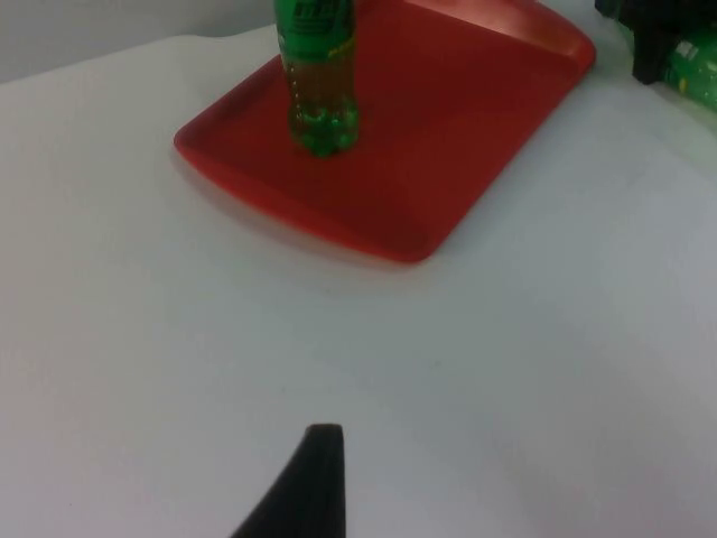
Prompt: Give the 3D distance separating the tray at 471,168 and the spot at 663,246. Use centimeters. Format: JSON
Response: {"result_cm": 16.3}

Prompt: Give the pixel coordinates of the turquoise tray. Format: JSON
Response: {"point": null}

Prompt: Locate the standing bottle and estimate the distance from the camera (centimeters). Format: JSON
Response: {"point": [322, 79], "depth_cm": 53.7}

Prompt: nearer the camera? the spot at 120,511 or the spot at 115,135
Format: JSON
Response: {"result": "spot at 120,511"}

